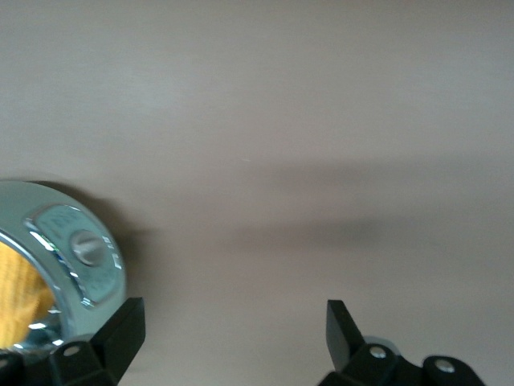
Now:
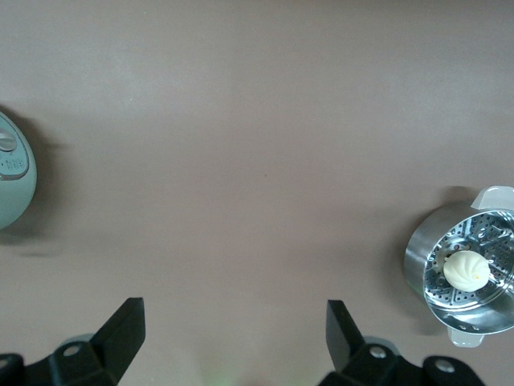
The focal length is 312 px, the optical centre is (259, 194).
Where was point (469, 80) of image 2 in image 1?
out of view
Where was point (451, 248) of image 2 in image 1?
out of view
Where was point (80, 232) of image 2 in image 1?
[182, 339]
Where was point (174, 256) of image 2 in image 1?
[309, 358]
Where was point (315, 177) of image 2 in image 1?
[504, 242]
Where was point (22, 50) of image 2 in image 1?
[93, 108]
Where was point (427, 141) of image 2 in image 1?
out of view
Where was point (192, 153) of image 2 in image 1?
[335, 226]
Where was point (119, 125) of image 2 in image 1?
[231, 196]
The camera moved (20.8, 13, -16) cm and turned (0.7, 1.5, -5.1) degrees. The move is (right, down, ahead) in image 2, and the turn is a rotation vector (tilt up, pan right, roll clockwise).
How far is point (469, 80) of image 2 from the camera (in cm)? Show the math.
Match in image 1: out of view, so can't triangulate
Depth by eye ~ 54.9 cm
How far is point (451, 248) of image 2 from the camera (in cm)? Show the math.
Match in image 1: out of view, so can't triangulate
Depth by eye ~ 61.1 cm
